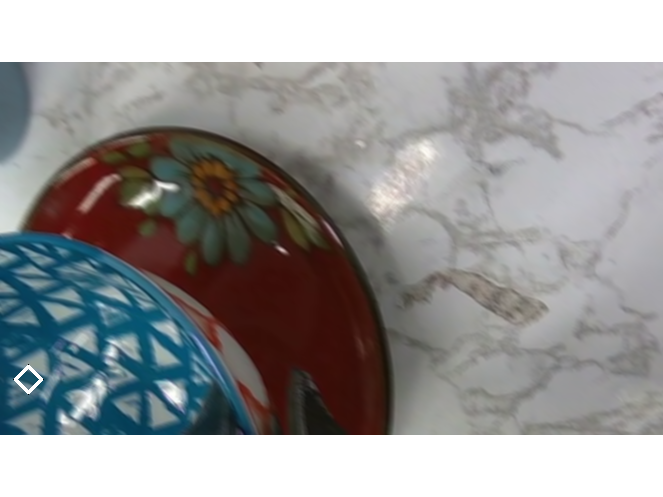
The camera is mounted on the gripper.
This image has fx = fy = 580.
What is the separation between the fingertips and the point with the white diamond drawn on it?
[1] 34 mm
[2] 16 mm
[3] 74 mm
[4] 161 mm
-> [3] 74 mm
